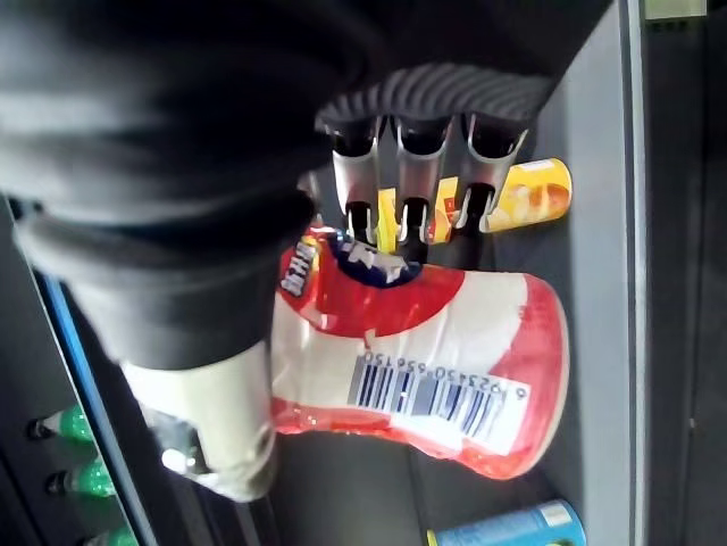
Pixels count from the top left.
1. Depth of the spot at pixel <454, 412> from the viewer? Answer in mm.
about 97 millimetres
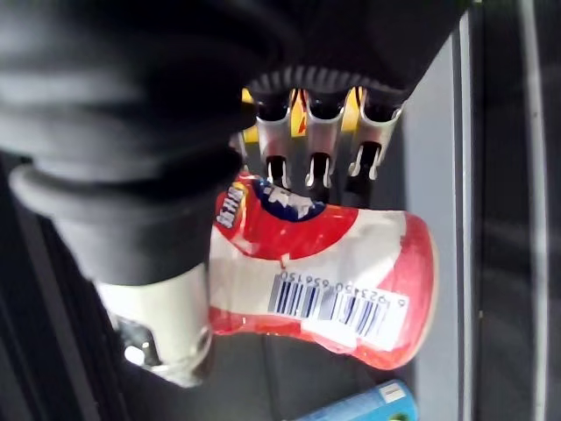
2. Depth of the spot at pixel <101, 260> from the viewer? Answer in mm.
about 61 millimetres
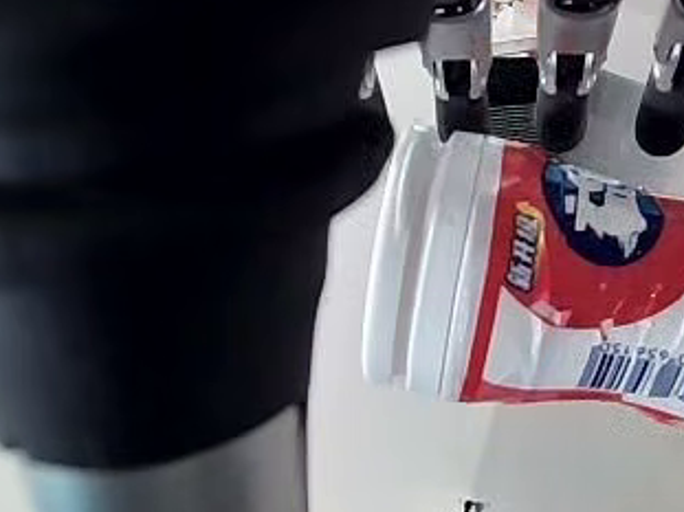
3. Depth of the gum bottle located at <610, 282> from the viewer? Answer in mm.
about 149 millimetres
